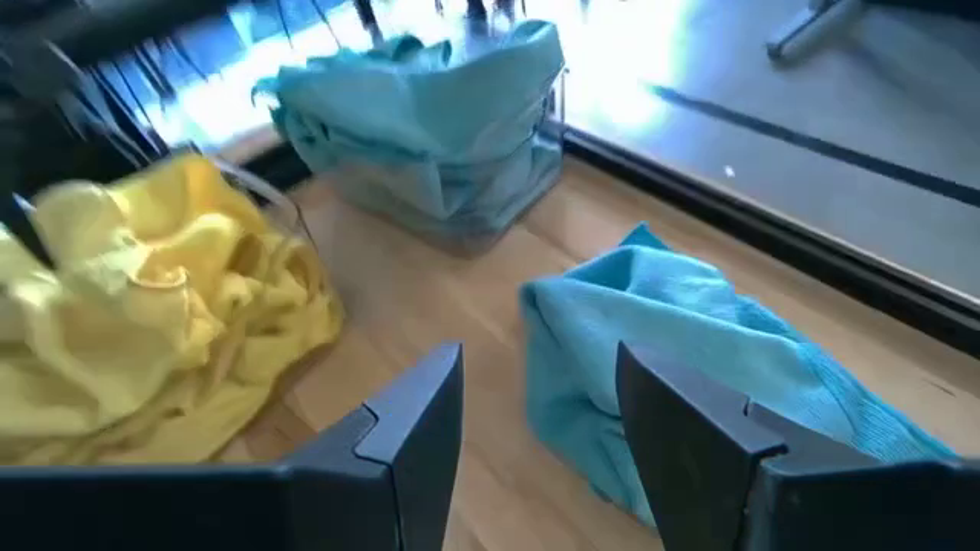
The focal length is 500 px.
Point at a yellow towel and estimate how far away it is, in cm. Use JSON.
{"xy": [155, 334], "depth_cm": 26.9}
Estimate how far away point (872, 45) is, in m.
2.022
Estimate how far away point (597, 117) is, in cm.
208.0
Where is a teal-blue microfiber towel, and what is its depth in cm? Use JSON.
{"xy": [417, 120], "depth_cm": 36.2}
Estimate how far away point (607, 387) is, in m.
0.266
